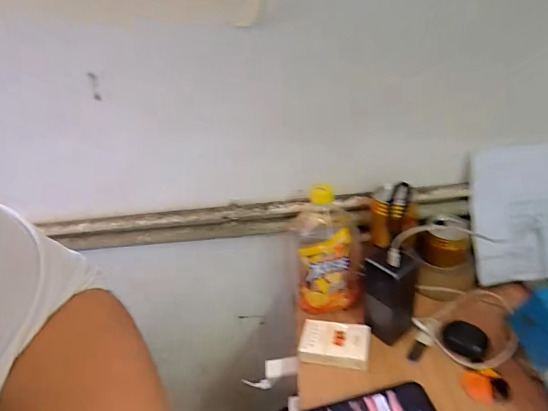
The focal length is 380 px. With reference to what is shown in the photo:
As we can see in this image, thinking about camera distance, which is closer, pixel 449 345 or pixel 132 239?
pixel 449 345

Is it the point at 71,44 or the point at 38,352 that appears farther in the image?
the point at 71,44

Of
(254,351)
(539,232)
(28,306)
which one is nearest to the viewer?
(28,306)

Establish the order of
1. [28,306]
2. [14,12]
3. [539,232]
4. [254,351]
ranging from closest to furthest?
1. [28,306]
2. [14,12]
3. [539,232]
4. [254,351]

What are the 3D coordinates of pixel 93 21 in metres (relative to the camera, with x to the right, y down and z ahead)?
(-0.223, -0.229, 0.488)

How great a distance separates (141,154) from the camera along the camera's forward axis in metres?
0.61

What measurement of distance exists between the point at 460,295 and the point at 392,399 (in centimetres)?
19.1

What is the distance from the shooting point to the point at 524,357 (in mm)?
465

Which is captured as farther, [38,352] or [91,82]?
[91,82]

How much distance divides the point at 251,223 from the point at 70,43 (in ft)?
1.12

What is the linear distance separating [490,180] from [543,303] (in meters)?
0.22

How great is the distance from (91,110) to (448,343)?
0.59 m

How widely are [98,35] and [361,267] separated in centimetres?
48.4

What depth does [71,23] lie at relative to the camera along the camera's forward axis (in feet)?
1.61

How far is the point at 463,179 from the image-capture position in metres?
0.58

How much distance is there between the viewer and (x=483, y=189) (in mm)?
568

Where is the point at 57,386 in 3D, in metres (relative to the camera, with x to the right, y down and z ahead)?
(-0.150, 0.126, 0.275)

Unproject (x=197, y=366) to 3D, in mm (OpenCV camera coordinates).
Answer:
(-159, 338, 806)

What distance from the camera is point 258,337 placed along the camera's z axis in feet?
2.52

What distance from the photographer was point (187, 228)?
0.61m

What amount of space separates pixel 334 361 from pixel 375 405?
0.256ft

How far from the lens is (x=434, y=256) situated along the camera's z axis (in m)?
0.57

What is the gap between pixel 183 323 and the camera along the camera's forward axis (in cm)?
77.3
